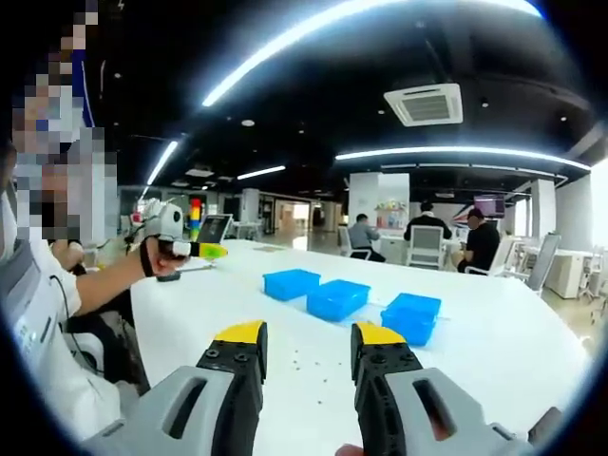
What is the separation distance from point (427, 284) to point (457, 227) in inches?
182.35

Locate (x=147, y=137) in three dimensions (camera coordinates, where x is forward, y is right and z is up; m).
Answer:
(2.979, -3.510, 2.022)

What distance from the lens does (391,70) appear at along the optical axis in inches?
61.75

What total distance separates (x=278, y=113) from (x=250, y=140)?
1.181 meters

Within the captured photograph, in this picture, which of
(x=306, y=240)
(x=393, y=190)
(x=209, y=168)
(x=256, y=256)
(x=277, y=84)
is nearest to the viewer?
(x=256, y=256)

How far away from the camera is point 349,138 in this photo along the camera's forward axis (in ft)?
11.342

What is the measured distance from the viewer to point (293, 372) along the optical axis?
0.262 m

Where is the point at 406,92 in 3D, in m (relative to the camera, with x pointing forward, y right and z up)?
(1.652, 1.085, 1.525)

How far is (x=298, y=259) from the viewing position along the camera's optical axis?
1195mm

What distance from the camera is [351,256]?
9.521ft

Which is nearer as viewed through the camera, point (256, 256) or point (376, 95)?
point (256, 256)

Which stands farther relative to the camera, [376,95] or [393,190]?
[393,190]

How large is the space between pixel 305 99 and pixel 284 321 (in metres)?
2.835

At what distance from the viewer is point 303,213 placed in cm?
480.2

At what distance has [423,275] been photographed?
0.849 m

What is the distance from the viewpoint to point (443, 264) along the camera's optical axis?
2158 mm

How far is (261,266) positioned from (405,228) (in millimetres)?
3448

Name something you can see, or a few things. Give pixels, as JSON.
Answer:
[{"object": "white counter", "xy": [493, 342]}]
